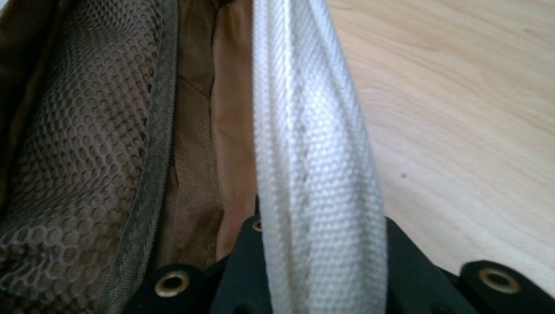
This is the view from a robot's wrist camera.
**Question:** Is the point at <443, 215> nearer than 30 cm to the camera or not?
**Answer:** Yes

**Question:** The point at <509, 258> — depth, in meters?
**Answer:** Approx. 0.177 m

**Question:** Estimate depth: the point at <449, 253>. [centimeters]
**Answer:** Approx. 18.6 cm

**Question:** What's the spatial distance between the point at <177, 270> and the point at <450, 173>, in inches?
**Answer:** Approx. 8.3 in

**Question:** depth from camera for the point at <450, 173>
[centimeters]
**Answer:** Approx. 21.0 cm

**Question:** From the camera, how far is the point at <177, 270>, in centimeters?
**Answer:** Approx. 6.6 cm

